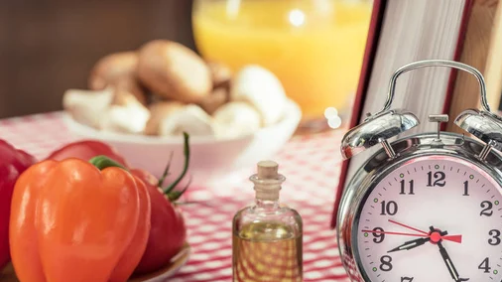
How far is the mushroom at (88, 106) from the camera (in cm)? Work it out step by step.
Edge pixels: (62, 98), (113, 98)
True size ≈ 4.0 cm
Size in the image = 113 − 62 = 51 px
Focal length ≈ 1710 px
Depth = focal length × true size / size in the image = 1710 × 4.0 / 51 = 134.1 cm
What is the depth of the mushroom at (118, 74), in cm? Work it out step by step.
Edge pixels: (88, 86), (142, 86)
True size ≈ 4.4 cm
Size in the image = 142 − 88 = 54 px
Depth = focal length × true size / size in the image = 1710 × 4.4 / 54 = 139.3 cm
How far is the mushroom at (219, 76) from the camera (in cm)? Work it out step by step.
Edge pixels: (215, 62), (215, 87)
True size ≈ 2.0 cm
Size in the image = 87 − 62 = 25 px
Depth = focal length × true size / size in the image = 1710 × 2.0 / 25 = 136.8 cm
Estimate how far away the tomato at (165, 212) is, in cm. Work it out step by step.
Edge pixels: (183, 133), (169, 262)
True size ≈ 8.4 cm
Size in the image = √((183 − 169)² + (262 − 133)²) = 130 px
Depth = focal length × true size / size in the image = 1710 × 8.4 / 130 = 110.5 cm
